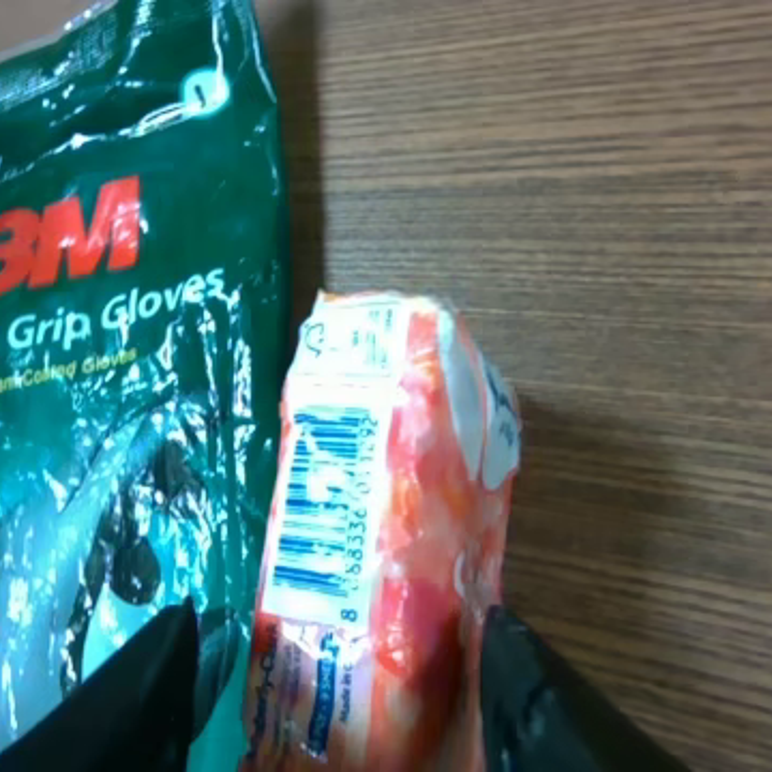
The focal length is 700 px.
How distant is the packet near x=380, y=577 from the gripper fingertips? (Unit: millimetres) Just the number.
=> 13
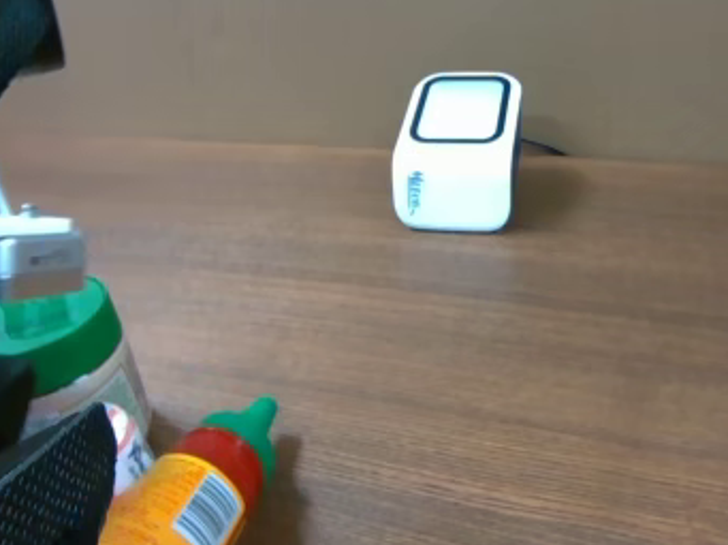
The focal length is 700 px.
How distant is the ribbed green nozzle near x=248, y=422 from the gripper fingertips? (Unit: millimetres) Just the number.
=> 247
